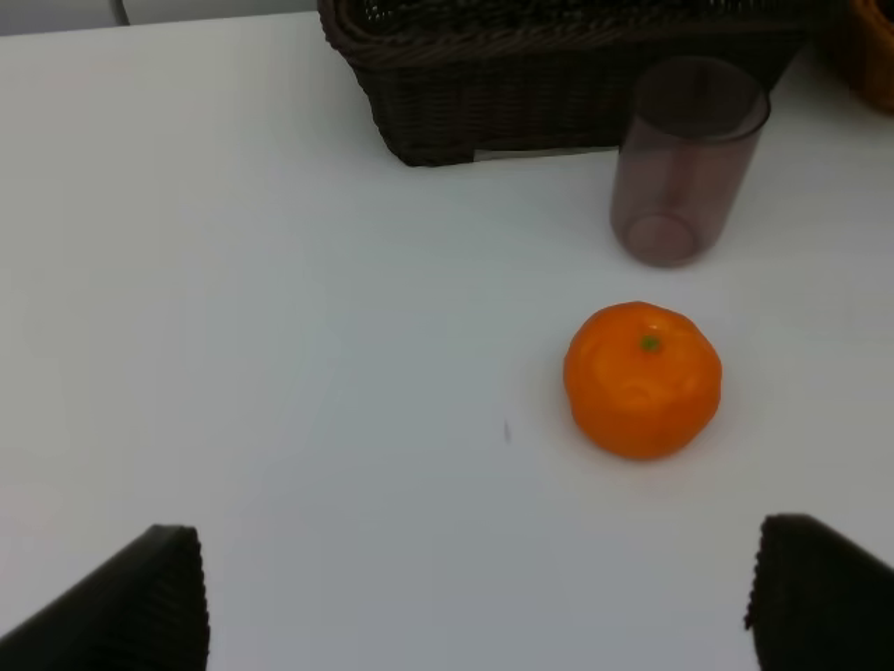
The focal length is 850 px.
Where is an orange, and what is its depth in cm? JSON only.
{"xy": [643, 380], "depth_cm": 39.2}
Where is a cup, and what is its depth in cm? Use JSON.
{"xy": [687, 162], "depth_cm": 43.1}
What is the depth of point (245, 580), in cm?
39.2
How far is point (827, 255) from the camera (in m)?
0.502
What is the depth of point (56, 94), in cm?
59.6
